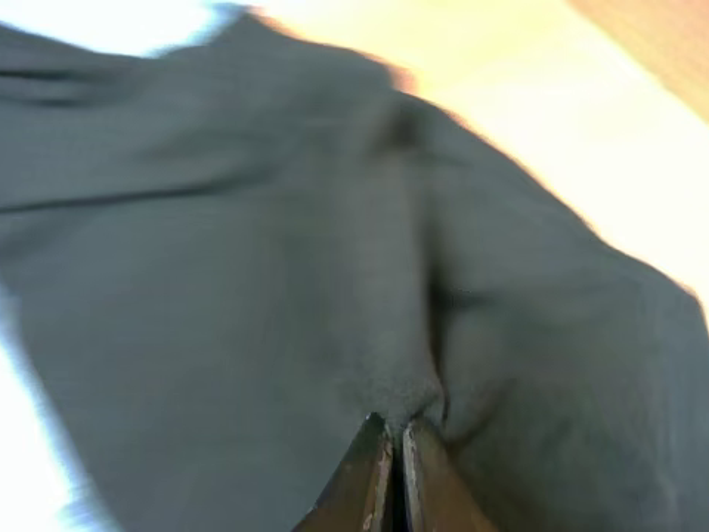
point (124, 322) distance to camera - 0.219 m
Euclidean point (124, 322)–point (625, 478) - 0.216 m
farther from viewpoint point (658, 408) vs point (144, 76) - Point (144, 76)
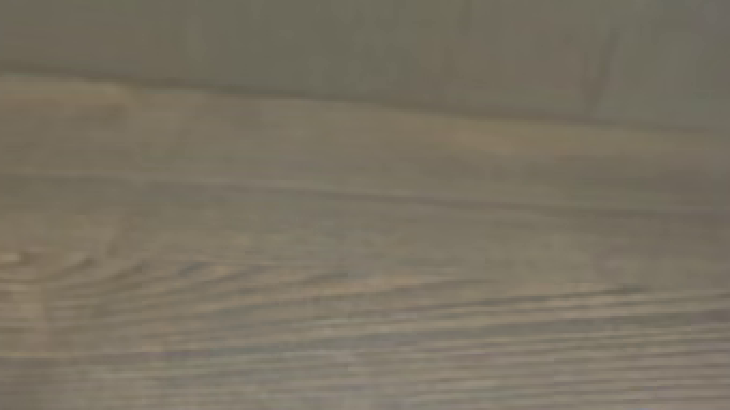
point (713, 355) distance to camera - 0.412 m
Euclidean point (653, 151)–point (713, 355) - 0.280 m
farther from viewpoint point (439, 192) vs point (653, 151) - Point (653, 151)
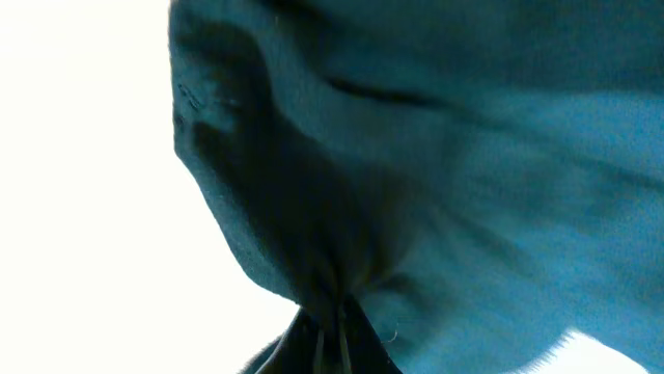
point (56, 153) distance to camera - 0.151 m
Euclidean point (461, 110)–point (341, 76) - 0.043 m
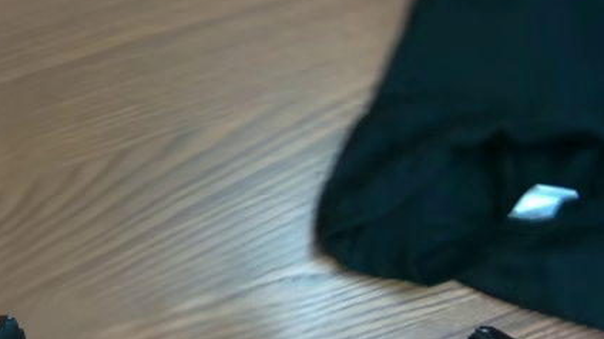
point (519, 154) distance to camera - 0.343 m
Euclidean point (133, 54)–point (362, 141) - 0.192 m
